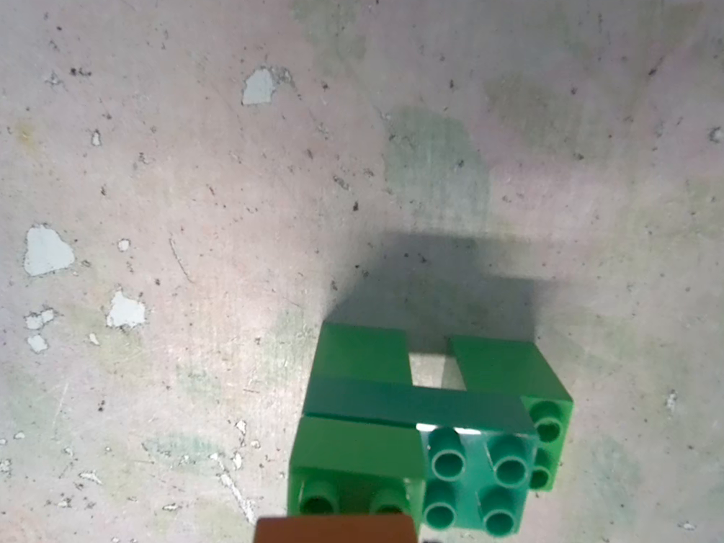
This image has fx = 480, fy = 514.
Would you say the point at (696, 143) lies more than 80 millimeters from where the camera is? Return a boolean.
True
Which of the point at (176, 189) or the point at (418, 451) is the shorter distance from the camera?
The point at (418, 451)
In this picture, how far from the camera is the point at (12, 480)?
209 millimeters
How far is the point at (562, 120) from where the picture was taken?
162 millimeters
